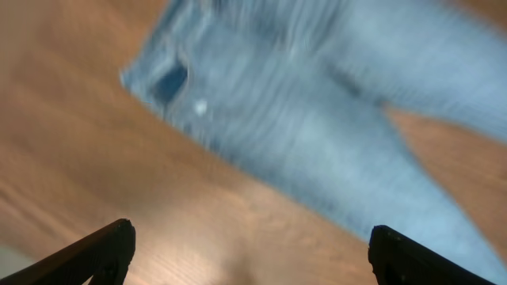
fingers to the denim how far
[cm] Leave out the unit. 38.6
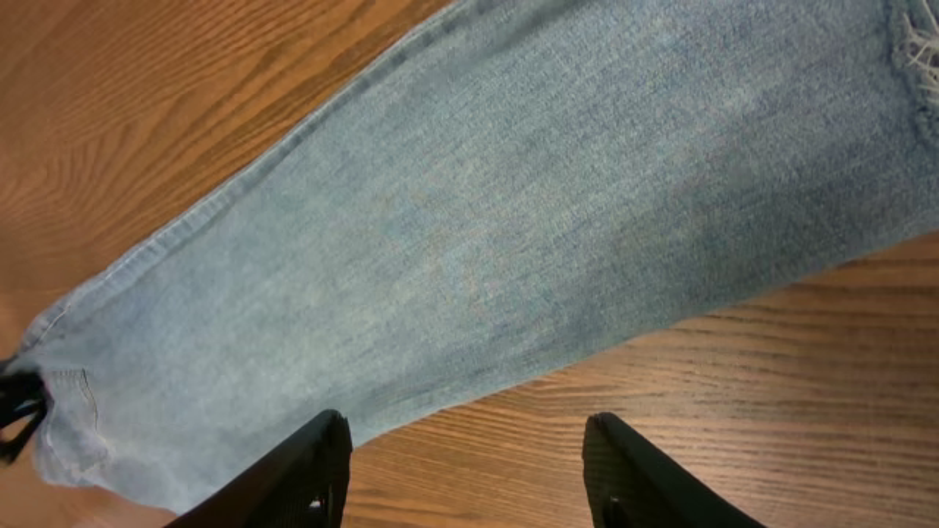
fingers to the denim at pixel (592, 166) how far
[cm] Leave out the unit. 12.9
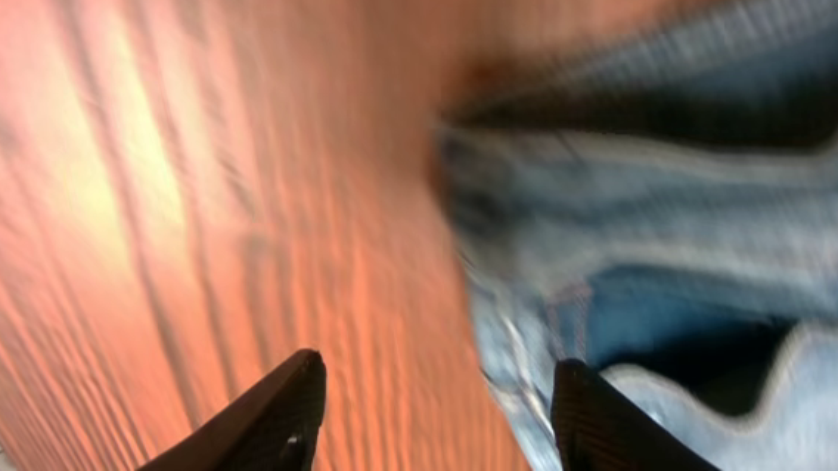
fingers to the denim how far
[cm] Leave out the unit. 8.9
